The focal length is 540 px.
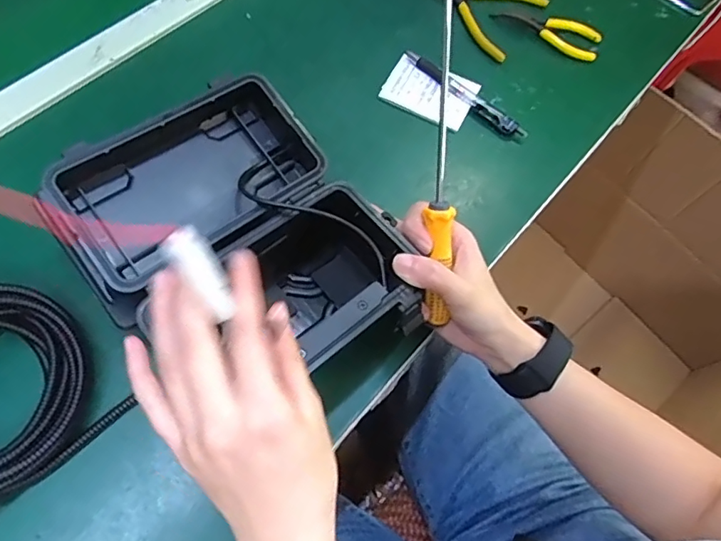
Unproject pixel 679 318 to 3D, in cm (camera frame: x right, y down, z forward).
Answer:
(62.7, 9.2, 111.0)

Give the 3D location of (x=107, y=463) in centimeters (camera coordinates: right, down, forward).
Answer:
(-17.6, 13.3, 37.6)

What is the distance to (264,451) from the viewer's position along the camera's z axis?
254mm

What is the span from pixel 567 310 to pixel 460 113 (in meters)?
0.801

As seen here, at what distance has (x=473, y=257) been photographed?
0.408m

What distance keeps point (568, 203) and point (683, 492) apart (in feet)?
2.625

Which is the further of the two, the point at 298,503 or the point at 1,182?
the point at 1,182

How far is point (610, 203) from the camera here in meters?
1.082

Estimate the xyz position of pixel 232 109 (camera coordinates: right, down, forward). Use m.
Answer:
(-0.102, -0.129, 0.418)

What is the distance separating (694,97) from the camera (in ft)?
4.531

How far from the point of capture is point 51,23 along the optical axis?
1.059 m

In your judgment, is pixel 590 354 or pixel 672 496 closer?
pixel 672 496

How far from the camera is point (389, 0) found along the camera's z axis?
0.574 m

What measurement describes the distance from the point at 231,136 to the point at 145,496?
26.5 cm

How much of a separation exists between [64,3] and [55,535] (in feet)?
3.530

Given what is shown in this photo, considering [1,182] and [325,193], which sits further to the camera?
[1,182]

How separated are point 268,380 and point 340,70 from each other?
0.383 metres

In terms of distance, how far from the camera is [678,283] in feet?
3.507

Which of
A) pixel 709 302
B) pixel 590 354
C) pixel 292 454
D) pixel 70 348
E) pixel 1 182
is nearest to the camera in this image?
pixel 292 454

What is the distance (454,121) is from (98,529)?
44.2 centimetres

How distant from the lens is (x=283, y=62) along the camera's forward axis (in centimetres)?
53.3

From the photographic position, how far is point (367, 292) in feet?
1.195

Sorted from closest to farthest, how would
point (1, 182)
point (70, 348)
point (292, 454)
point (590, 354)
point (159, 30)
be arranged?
point (292, 454)
point (70, 348)
point (1, 182)
point (159, 30)
point (590, 354)
